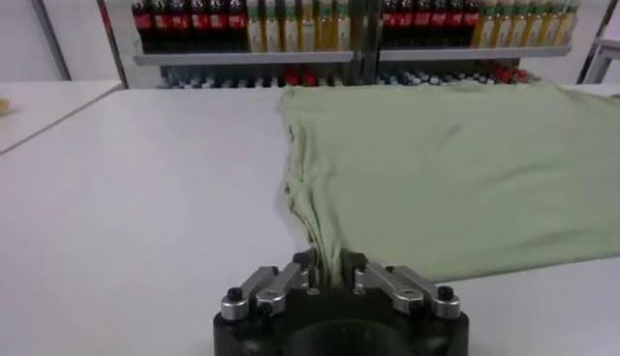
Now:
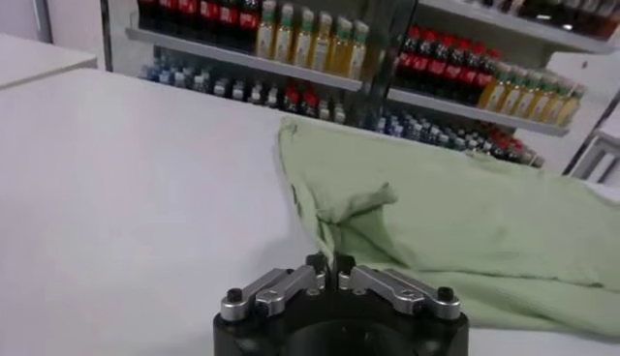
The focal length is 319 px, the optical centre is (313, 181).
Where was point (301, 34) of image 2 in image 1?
[287, 21]
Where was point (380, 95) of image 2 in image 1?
[373, 59]
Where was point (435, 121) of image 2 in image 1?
[434, 72]
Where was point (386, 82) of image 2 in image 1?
[375, 46]
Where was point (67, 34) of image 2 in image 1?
[84, 73]
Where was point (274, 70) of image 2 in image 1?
[270, 60]
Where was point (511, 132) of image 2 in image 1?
[513, 64]
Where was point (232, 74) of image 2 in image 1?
[233, 75]
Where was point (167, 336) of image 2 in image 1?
[223, 222]
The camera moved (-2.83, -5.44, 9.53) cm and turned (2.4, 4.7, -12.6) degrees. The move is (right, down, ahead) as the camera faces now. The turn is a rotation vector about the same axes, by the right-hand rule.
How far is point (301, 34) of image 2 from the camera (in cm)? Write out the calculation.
Match in image 1: (287, 21)
Lens distortion: small
Corrected for the turn = (287, 21) rotated by (-2.4, -4.7, 12.6) degrees = (295, 32)
Disparity in x = 295 - 301 = -6 px, too small to triangulate
Depth ≈ 118.1 cm
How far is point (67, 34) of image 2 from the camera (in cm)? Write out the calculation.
Match in image 1: (84, 73)
Lens distortion: small
Corrected for the turn = (84, 73) rotated by (-2.4, -4.7, 12.6) degrees = (76, 29)
Disparity in x = 76 - 67 = 9 px, too small to triangulate
Depth ≈ 173.6 cm
